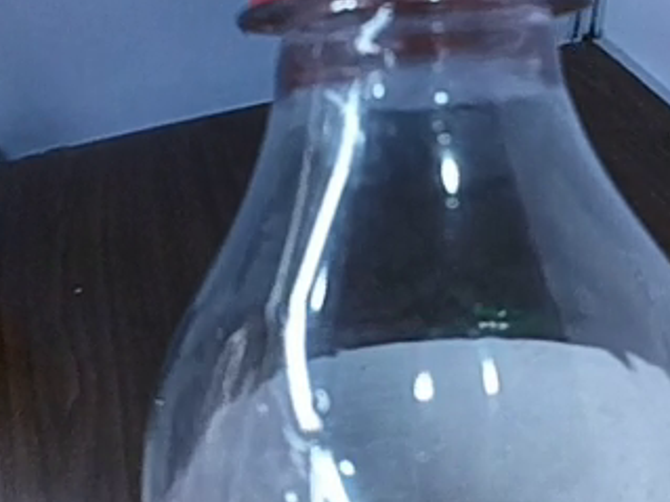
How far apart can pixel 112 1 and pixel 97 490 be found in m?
0.460

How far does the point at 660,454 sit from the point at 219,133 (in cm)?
66.4

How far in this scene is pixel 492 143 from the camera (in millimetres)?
54

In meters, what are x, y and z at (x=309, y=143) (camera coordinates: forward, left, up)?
(0.058, 0.002, 0.009)

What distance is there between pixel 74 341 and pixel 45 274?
3.23 inches

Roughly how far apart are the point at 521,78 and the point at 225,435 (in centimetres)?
3.8

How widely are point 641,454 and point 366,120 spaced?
0.110ft

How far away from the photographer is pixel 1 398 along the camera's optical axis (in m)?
0.470

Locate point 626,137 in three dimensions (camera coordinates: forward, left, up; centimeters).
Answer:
(64.8, -28.4, 10.8)

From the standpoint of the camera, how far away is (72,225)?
0.599 metres

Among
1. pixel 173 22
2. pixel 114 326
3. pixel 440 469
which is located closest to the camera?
pixel 440 469

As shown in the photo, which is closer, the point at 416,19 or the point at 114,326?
the point at 416,19

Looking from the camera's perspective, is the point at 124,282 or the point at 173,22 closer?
the point at 124,282

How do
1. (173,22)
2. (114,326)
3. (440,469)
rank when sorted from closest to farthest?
(440,469), (114,326), (173,22)

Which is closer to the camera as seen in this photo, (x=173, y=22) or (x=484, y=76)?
(x=484, y=76)

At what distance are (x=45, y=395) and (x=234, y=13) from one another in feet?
1.372

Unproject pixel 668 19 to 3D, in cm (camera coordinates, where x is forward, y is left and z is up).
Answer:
(68.5, -36.0, 24.8)

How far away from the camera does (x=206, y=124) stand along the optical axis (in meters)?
0.699

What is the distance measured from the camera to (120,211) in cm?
61.0

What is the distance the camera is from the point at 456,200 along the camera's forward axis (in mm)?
53

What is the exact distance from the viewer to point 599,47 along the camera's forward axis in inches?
30.83

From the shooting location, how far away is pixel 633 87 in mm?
714

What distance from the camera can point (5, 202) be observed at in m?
0.627
